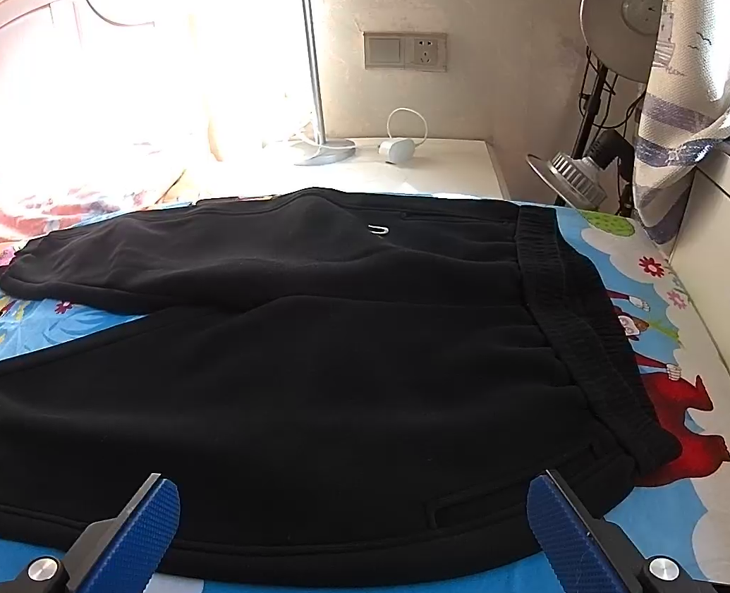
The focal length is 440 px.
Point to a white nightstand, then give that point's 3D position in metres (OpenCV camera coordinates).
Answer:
(423, 166), at (0.106, -0.240, 0.771)

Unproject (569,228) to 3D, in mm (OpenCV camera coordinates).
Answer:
(264, -95, 518)

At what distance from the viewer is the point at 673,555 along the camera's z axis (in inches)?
7.64

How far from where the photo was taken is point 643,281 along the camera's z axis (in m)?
0.427

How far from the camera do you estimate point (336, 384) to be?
0.977ft

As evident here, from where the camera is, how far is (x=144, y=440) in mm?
267

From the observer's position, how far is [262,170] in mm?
829

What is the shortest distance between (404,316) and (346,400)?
9.4 centimetres

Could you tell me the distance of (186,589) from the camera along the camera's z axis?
0.668ft

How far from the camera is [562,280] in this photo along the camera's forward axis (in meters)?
0.378

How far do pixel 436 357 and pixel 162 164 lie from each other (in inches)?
28.48

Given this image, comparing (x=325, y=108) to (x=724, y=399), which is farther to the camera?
(x=325, y=108)

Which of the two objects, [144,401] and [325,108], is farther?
[325,108]

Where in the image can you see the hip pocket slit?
(487, 504)

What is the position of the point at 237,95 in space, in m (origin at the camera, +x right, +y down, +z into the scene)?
(-0.290, -0.478, 0.911)

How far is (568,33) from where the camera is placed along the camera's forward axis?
72.2cm

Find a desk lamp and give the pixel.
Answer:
[620,10]

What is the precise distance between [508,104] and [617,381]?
2.457ft

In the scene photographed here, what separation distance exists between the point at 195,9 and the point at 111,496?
3.188ft

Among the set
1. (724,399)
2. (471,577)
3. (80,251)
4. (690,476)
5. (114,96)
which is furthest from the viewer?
(114,96)
